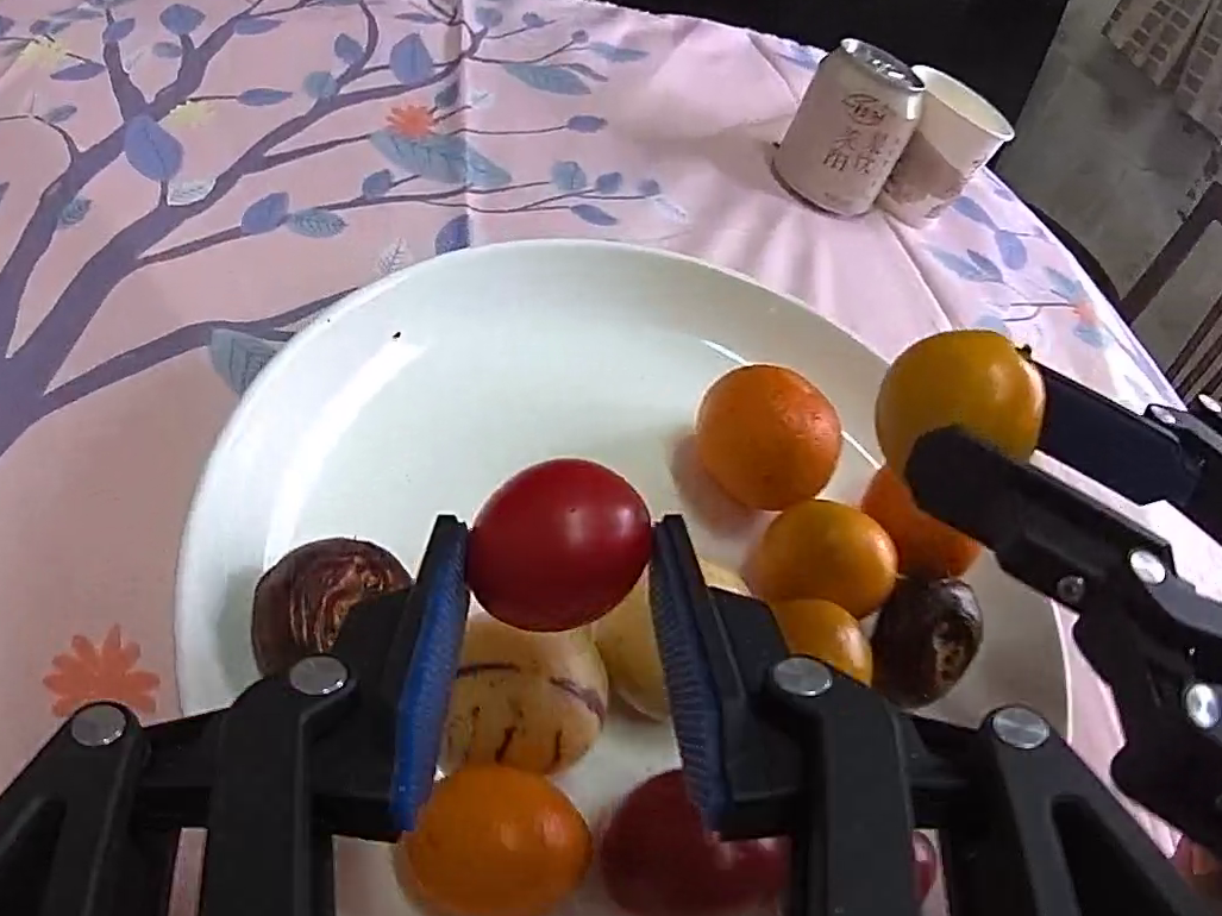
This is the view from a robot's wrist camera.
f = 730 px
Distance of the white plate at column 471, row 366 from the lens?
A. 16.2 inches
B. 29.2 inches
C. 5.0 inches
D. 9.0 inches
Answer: D
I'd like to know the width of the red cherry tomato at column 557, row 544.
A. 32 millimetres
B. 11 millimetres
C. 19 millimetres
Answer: A
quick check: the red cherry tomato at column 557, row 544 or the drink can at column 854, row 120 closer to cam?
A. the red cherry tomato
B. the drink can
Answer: A
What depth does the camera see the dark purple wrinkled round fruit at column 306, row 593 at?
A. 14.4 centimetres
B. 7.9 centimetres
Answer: A
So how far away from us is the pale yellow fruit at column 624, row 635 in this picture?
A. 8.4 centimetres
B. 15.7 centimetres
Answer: B
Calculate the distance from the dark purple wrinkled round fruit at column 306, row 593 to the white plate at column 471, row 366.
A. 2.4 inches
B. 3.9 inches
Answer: B
